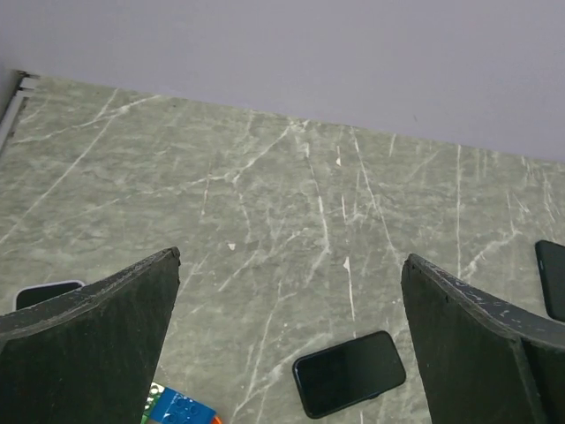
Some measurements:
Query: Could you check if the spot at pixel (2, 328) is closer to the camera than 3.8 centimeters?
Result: no
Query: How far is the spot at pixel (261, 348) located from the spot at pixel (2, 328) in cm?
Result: 45.2
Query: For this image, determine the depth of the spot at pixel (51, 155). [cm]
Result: 56.9
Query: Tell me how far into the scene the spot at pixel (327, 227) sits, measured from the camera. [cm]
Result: 61.0
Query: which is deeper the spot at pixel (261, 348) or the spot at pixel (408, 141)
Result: spot at pixel (408, 141)
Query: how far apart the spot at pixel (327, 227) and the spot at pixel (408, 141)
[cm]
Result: 27.6
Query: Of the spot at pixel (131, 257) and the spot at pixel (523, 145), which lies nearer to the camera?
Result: spot at pixel (131, 257)
